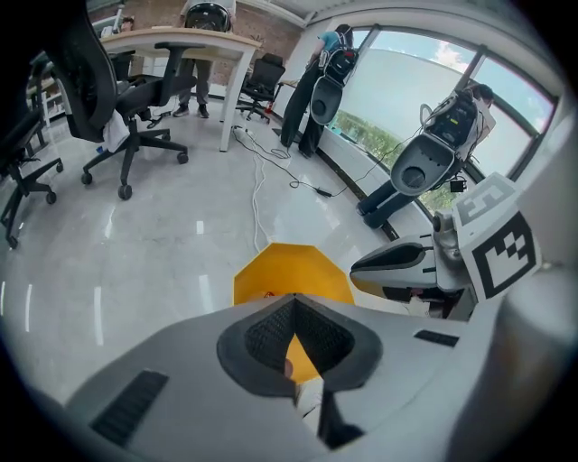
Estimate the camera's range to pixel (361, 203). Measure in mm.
1217 mm
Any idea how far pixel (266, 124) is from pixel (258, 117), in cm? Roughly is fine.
41 cm
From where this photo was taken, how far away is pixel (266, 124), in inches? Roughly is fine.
72 in
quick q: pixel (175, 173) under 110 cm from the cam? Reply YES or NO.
YES
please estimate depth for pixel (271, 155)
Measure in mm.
1132 mm
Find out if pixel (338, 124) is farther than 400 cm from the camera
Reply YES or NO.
NO
